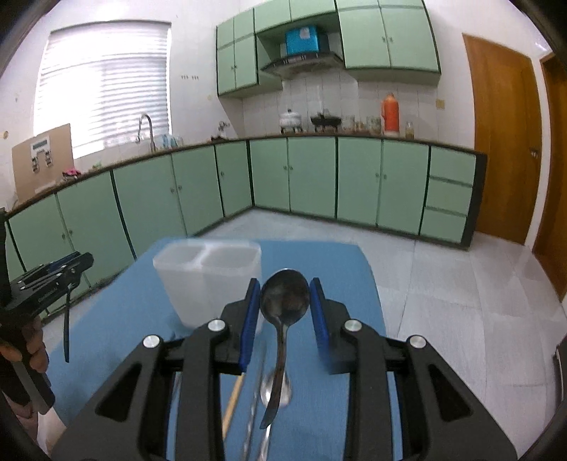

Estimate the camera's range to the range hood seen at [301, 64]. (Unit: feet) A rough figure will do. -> Maybe 5 feet.
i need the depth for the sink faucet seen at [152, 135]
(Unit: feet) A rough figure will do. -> Looks like 5 feet.
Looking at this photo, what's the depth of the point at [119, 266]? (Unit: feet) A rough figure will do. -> Roughly 4 feet from the viewpoint.
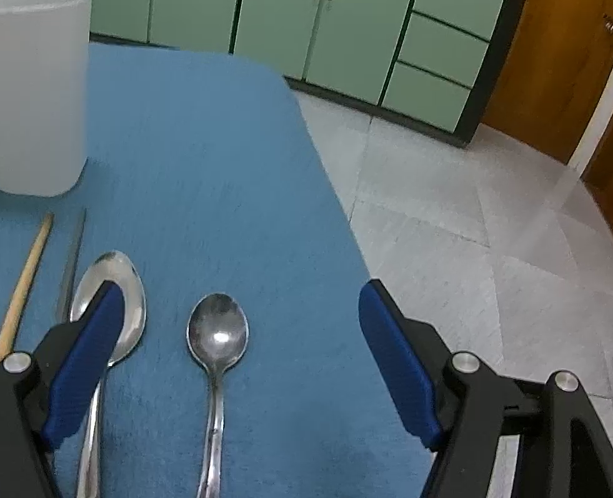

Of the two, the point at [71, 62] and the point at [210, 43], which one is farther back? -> That's the point at [210, 43].
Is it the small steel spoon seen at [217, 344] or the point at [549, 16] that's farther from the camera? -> It would be the point at [549, 16].
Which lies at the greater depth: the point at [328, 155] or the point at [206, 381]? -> The point at [328, 155] is the more distant one.
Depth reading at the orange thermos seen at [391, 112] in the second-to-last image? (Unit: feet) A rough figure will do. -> Close to 4 feet.
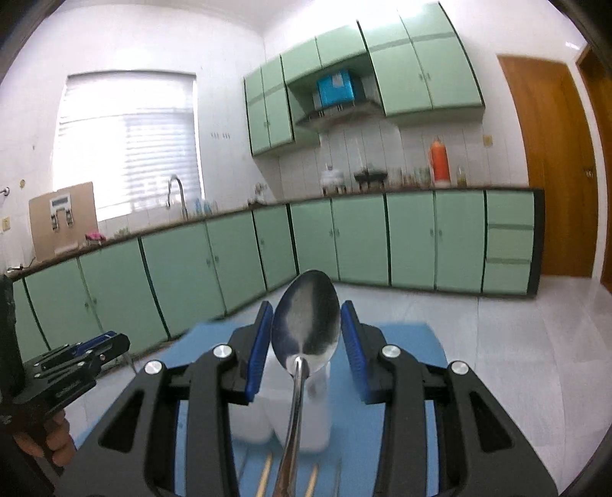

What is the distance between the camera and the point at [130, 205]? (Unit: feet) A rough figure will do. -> The camera is 5 feet from the point at [130, 205].
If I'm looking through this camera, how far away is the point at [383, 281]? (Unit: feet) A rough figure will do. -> Roughly 6 feet from the viewpoint.
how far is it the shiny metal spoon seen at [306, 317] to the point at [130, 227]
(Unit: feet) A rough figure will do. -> 6 feet or so.
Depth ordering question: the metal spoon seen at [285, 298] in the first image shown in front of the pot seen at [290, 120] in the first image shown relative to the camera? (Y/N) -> Y
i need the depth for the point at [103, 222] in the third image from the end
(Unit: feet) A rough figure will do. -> Roughly 3 feet from the viewpoint.
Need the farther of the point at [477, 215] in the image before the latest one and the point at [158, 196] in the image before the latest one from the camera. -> The point at [477, 215] in the image before the latest one is more distant.
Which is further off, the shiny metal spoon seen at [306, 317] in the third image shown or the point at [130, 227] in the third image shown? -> That's the point at [130, 227] in the third image shown.
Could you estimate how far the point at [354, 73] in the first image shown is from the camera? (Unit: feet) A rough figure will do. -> 5 feet.
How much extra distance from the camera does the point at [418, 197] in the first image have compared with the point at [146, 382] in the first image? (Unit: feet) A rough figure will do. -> 4 feet behind.
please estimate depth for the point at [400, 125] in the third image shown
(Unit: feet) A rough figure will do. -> About 6 feet from the camera.
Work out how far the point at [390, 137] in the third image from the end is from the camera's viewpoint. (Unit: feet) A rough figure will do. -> About 4 feet.
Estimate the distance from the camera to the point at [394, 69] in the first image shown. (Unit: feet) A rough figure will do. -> It's about 4 feet away.
